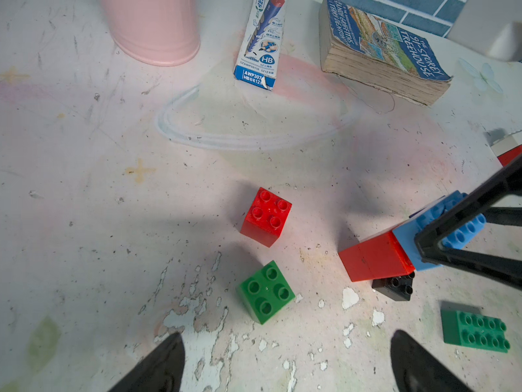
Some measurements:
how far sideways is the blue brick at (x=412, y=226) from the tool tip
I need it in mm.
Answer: right by 83
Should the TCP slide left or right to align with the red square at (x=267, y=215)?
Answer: left
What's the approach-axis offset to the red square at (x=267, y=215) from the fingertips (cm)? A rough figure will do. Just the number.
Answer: 10
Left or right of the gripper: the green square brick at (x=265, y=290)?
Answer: left
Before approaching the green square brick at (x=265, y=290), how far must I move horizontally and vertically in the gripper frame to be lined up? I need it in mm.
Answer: left by 17 / down by 36
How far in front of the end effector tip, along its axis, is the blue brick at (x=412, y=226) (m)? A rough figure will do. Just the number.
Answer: 0.06
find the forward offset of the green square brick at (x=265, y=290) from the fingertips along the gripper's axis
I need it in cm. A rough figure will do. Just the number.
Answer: 6
